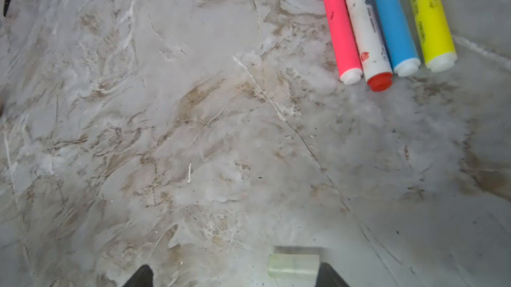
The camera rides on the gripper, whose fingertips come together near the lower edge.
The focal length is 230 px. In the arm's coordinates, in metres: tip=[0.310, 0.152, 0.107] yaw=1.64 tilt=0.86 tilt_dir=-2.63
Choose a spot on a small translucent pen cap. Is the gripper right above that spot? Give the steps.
Small translucent pen cap: at (294, 265)
Going straight down, the gripper lands at: (288, 252)
Gap right in the image: about 0.006 m
Gap up in the image: about -0.007 m
Image right, in the arm's axes = (cos(yaw), sin(yaw)) = (cos(1.64), sin(1.64)) = (-0.069, 0.998)
Image up, in the arm's axes = (-sin(yaw), cos(yaw)) = (-0.998, -0.069)
Move = gap right * image right + gap up * image up = 0.006 * (-0.069, 0.998) + (-0.007) * (-0.998, -0.069) = (0.007, 0.006) m
Target = tip + move = (0.310, 0.152) + (0.007, 0.006) = (0.317, 0.158) m
Length of the move = sqrt(0.007^2 + 0.006^2) = 0.009 m
Lined up (within 0.02 m)? 0.009 < 0.02, so yes
